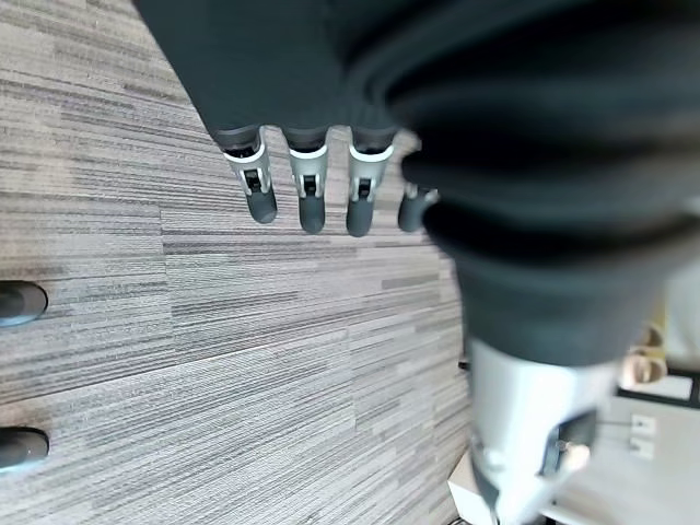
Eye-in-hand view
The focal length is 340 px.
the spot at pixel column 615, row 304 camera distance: 6.5 centimetres.
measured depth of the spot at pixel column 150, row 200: 53.8 centimetres.
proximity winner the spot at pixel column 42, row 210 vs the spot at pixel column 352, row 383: The spot at pixel column 42, row 210.
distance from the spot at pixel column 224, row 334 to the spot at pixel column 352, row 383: 37.0 centimetres.
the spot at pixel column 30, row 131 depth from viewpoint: 43.5 centimetres.
